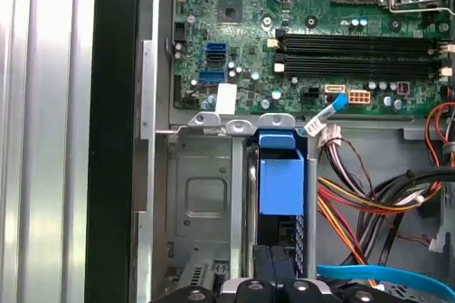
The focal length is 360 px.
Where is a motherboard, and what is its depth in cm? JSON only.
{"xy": [286, 14], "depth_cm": 32.0}
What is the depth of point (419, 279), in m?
0.188
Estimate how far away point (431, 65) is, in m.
0.313
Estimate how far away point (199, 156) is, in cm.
32.8
